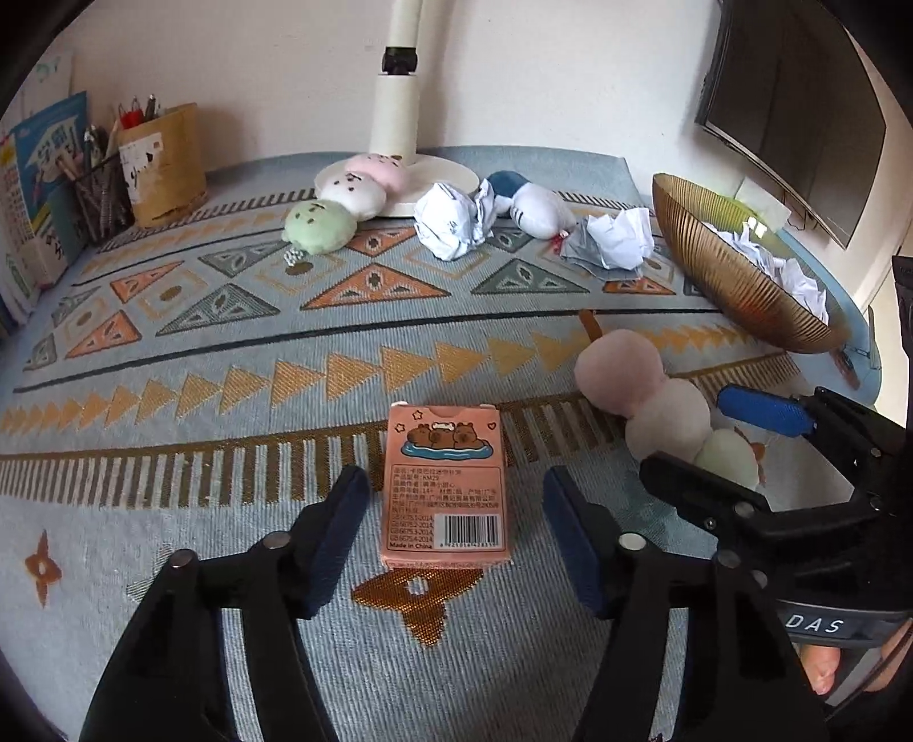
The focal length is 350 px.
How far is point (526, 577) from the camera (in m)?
0.110
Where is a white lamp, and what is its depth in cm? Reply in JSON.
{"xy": [394, 129], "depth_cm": 27.0}
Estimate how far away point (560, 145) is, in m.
0.383
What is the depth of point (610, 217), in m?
0.205
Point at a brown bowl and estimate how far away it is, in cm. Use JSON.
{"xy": [724, 274], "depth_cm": 19.5}
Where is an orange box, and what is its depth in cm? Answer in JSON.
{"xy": [445, 498], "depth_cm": 10.6}
